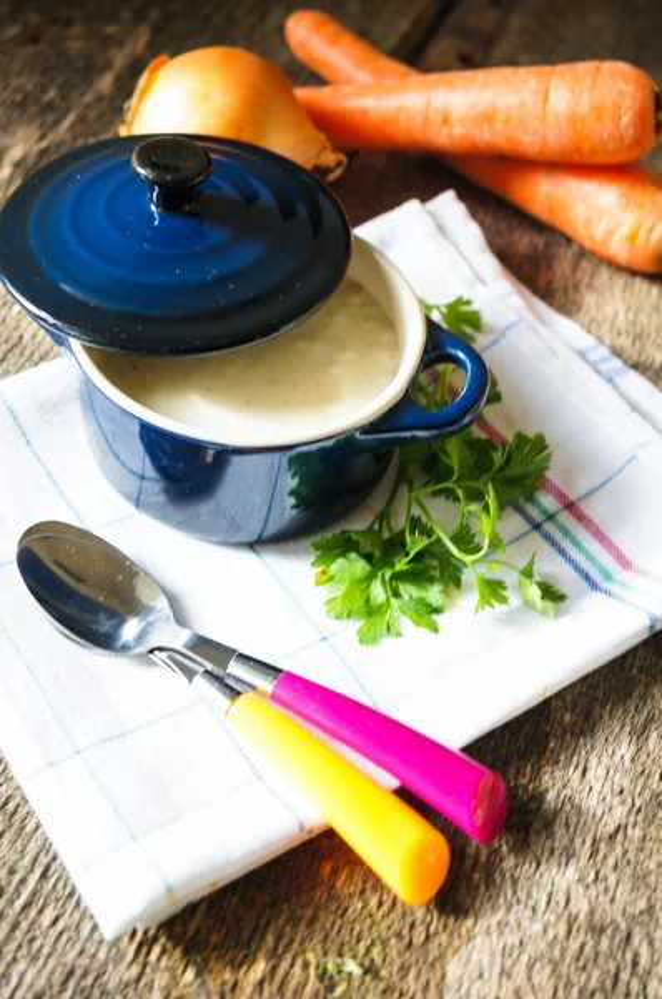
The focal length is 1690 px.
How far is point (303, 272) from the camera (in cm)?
44.9
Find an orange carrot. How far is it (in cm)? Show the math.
Position in the image: (338, 50)
Edge pixels: (285, 25), (414, 75)
Span in pixels = √((414 − 285)² + (75 − 25)²) = 138 px
Physical span ≈ 5.5 cm
Distance = focal length × physical span / span in pixels = 1690 × 5.5 / 138 = 67.4 cm
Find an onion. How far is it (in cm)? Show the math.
Position in the image: (228, 105)
Edge pixels: (140, 79), (345, 157)
Span in pixels = √((345 − 140)² + (157 − 79)²) = 219 px
Physical span ≈ 7.5 cm
Distance = focal length × physical span / span in pixels = 1690 × 7.5 / 219 = 57.9 cm
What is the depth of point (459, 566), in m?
0.474
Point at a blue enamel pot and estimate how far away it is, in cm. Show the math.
Position in the image: (281, 468)
Edge pixels: (118, 488), (484, 368)
Span in pixels = √((484 − 118)² + (488 − 368)²) = 385 px
Physical span ≈ 10.5 cm
Distance = focal length × physical span / span in pixels = 1690 × 10.5 / 385 = 46.1 cm
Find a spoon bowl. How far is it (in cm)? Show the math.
Position in the image: (93, 590)
Edge pixels: (22, 536), (167, 643)
Span in pixels = √((167 − 22)² + (643 − 536)²) = 180 px
Physical span ≈ 4.8 cm
Distance = focal length × physical span / span in pixels = 1690 × 4.8 / 180 = 45.1 cm
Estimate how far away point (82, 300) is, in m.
0.433
